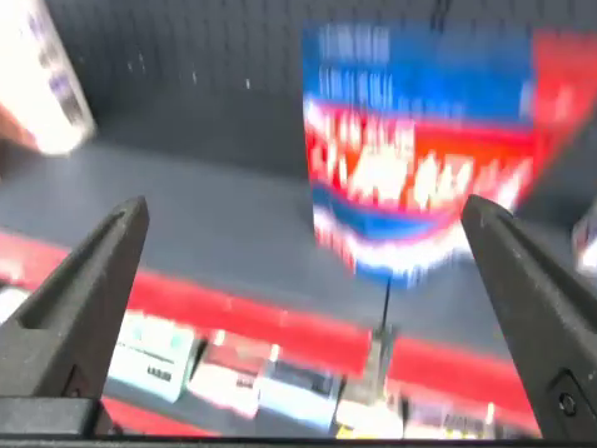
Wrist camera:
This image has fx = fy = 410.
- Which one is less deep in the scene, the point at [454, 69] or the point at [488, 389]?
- the point at [454, 69]
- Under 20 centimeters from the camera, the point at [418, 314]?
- no
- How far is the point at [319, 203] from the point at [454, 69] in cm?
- 13.0 centimeters
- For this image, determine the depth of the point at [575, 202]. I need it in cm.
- 39.2 centimeters
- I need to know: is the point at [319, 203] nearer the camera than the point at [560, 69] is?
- no
